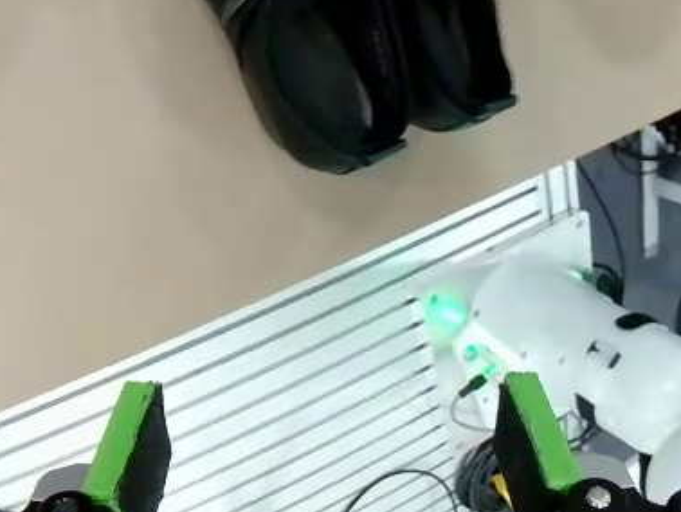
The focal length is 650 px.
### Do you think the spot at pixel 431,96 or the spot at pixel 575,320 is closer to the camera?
the spot at pixel 431,96

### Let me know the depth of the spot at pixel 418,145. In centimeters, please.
45.8 centimeters

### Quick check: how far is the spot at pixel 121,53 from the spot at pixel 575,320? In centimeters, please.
47.0 centimeters

